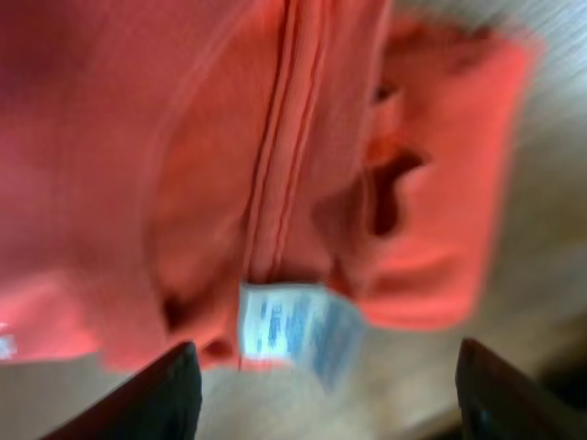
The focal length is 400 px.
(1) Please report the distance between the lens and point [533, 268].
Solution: 18.6 centimetres
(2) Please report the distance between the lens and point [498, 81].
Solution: 14.2 centimetres
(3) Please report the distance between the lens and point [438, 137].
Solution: 14.8 centimetres
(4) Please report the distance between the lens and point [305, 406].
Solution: 25.2 centimetres
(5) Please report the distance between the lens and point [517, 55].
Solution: 13.8 centimetres
